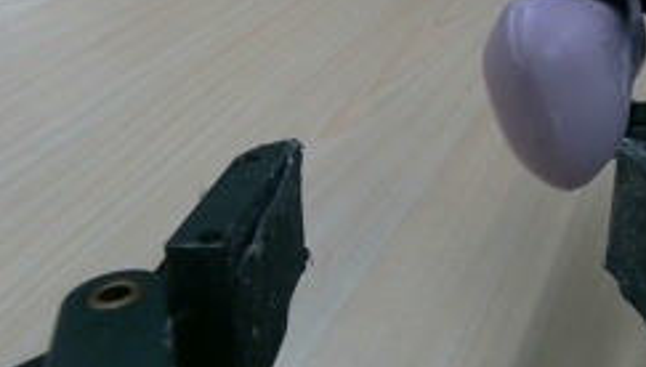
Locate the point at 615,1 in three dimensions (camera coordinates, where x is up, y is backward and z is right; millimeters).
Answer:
(51, -149, 82)

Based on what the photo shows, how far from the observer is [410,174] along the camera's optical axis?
1.024 feet

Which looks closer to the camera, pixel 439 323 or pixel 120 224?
pixel 439 323

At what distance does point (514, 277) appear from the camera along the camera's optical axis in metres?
0.267

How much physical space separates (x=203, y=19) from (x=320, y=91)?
0.111 m

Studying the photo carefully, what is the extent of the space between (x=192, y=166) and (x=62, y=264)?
0.075 m

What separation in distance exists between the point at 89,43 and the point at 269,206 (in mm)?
344

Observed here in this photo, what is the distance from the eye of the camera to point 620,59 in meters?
0.143

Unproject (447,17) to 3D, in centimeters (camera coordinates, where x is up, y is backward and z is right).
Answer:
(12.8, -42.8, 9.6)

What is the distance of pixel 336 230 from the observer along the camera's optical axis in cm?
28.6

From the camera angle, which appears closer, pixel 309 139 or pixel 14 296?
pixel 14 296

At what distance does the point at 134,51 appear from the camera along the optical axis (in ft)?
1.253

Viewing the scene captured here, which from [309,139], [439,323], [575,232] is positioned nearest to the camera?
[439,323]

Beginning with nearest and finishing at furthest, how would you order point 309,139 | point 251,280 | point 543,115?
point 251,280 → point 543,115 → point 309,139

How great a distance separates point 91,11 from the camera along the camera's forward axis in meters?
0.412

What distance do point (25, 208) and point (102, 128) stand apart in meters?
0.059

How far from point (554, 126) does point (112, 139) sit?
254 mm

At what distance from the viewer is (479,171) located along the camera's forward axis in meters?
0.314

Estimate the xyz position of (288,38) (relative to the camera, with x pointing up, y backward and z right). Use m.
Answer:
(0.100, -0.398, -0.023)

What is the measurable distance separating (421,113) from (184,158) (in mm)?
138

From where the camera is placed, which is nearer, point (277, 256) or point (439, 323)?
point (277, 256)

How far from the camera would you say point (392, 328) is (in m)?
0.250

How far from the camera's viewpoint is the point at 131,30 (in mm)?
397
